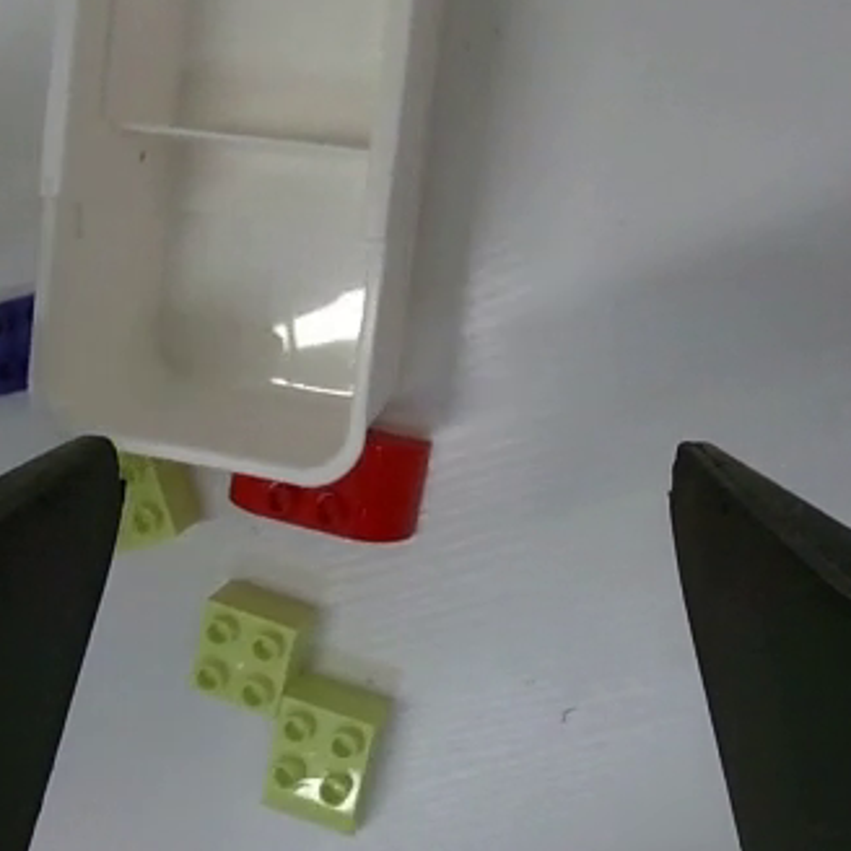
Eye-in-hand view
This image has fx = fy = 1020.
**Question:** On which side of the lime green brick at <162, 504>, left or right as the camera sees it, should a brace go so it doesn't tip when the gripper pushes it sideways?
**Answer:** left

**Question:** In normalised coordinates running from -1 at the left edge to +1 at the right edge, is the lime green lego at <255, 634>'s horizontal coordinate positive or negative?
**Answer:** negative

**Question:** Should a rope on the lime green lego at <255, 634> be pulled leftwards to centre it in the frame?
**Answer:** no

